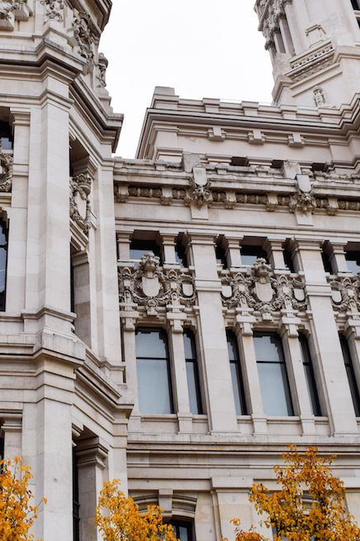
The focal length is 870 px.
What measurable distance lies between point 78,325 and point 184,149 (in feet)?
52.8

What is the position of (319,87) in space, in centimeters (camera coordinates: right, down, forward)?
(827, -1087, 5143)

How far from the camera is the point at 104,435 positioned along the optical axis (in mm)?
23770

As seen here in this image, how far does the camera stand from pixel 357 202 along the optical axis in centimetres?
3441

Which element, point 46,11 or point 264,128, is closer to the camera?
point 46,11

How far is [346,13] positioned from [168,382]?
32.6 m

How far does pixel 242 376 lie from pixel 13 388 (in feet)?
34.6

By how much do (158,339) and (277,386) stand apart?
14.3 feet

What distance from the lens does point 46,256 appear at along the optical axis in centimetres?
2344

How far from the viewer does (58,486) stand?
2007 cm

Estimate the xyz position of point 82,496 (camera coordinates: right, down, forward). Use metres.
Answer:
(-2.56, 5.83, 23.03)

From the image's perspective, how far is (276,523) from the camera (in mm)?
20715

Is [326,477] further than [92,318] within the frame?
No

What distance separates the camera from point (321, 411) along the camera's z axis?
3002 cm

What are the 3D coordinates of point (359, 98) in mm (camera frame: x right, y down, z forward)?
(8432, -8090, 40960)

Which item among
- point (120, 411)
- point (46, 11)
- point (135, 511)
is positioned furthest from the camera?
point (46, 11)

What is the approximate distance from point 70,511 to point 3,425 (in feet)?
8.47

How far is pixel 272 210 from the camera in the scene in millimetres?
33486

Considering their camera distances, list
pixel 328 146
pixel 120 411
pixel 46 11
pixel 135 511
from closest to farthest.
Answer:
pixel 135 511, pixel 120 411, pixel 46 11, pixel 328 146

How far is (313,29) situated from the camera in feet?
176

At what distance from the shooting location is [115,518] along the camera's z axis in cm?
1813

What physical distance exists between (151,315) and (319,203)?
8.64 m

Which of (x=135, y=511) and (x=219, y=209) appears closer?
(x=135, y=511)
